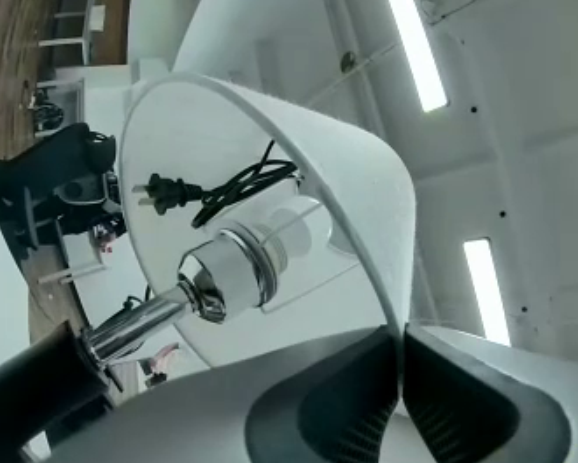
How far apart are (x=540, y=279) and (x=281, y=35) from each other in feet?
15.589

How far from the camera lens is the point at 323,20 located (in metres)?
2.859

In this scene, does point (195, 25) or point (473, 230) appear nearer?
point (473, 230)

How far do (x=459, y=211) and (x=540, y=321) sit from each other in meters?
1.510

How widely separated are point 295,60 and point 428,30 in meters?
2.502

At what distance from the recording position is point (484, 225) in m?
2.139

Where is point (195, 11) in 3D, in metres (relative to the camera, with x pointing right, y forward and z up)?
(-1.467, 2.960, 2.731)

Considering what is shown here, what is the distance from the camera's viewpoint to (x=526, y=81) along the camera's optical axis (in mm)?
1413

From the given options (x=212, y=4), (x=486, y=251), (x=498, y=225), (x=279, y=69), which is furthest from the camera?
(x=279, y=69)

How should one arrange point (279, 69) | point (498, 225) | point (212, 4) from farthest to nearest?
point (279, 69)
point (212, 4)
point (498, 225)

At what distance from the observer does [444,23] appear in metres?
1.808

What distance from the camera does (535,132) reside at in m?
1.497

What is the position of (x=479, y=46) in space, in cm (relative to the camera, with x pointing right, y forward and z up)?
(162.7, 163.9, 174.2)

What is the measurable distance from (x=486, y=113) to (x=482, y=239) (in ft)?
4.298

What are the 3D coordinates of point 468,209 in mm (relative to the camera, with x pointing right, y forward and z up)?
(1770, 2230, 186)

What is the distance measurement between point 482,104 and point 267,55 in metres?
3.488

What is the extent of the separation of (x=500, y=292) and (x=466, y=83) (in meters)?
1.963

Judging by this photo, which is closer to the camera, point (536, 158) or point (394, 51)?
point (536, 158)

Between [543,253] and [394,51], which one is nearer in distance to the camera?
[543,253]

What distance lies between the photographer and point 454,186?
7.492 feet

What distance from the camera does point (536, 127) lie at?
1468 millimetres

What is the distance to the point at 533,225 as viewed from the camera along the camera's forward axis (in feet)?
5.690

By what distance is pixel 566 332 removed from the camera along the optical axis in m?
1.643
